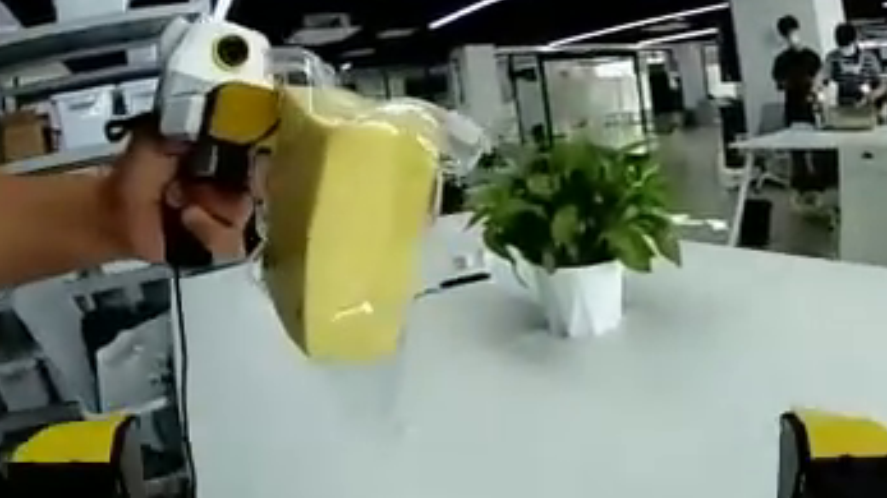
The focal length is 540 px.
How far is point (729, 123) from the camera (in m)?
5.66
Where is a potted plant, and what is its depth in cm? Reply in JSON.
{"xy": [573, 210], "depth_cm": 75.1}
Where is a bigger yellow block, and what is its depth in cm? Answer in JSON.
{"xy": [359, 164], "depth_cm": 15.4}
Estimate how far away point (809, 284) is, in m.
0.85
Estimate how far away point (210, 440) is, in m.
0.64
